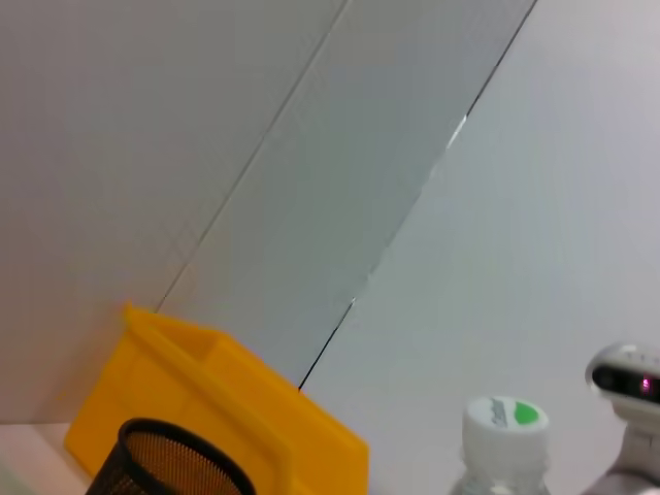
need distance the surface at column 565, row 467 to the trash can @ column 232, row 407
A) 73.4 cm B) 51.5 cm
B)

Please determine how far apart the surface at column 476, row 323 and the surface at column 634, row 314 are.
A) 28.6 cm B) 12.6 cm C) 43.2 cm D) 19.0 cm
D)

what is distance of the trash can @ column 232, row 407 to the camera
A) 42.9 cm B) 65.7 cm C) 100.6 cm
A)

